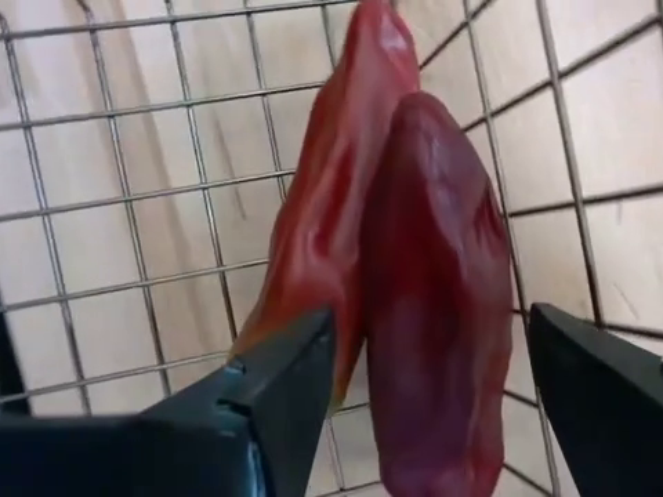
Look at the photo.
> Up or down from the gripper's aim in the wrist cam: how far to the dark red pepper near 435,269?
0.5 inches up
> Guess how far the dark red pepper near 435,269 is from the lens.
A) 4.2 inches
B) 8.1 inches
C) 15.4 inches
A
